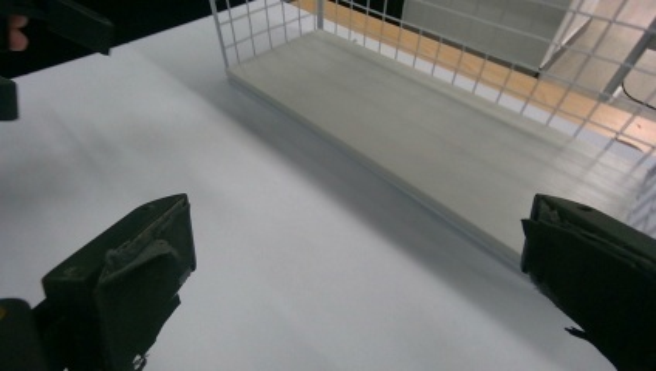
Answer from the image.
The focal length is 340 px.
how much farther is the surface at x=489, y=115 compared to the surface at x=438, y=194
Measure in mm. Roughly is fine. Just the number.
66
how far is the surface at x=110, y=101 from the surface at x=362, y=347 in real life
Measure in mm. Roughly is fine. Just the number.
356
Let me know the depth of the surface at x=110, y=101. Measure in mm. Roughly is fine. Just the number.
362
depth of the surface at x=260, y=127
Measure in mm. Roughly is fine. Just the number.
335
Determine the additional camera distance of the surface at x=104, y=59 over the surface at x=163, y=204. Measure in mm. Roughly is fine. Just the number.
343
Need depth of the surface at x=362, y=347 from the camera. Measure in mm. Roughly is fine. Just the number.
201
